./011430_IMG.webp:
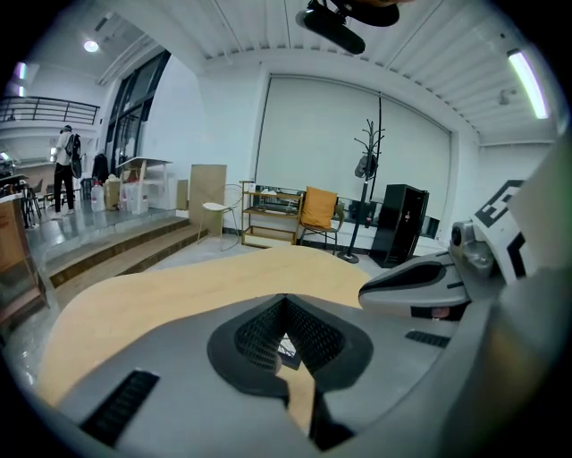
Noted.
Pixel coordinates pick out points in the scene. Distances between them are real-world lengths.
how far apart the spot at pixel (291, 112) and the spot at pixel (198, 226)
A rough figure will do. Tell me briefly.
Roughly 218cm in a straight line.
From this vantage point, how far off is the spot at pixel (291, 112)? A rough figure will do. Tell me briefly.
Maybe 162cm.
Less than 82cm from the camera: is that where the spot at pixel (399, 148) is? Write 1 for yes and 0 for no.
0
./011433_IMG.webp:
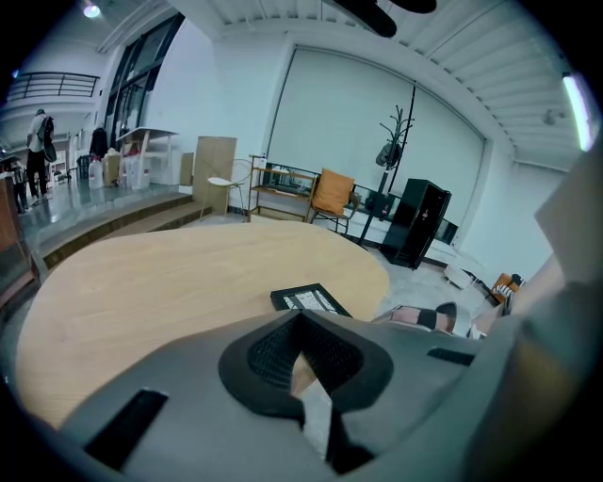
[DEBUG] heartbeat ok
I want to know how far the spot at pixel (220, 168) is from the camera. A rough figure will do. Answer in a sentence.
I'd say 162cm.
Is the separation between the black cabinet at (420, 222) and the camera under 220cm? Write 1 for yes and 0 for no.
1
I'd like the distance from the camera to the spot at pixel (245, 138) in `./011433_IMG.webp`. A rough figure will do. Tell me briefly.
Somewhere near 149cm.
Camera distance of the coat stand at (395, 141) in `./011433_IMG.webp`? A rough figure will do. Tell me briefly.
120cm or so.
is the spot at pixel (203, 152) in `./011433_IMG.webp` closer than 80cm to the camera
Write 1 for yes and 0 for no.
0
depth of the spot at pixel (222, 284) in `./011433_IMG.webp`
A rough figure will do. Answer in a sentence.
It's about 25cm away.
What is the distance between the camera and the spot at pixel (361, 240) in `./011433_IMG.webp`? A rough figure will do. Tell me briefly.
About 172cm.
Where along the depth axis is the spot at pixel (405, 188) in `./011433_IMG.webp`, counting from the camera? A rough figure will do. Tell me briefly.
Maybe 154cm.
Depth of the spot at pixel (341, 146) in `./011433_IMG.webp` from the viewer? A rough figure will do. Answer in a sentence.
I'd say 162cm.
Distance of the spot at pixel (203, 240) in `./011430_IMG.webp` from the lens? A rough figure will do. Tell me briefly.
163cm.
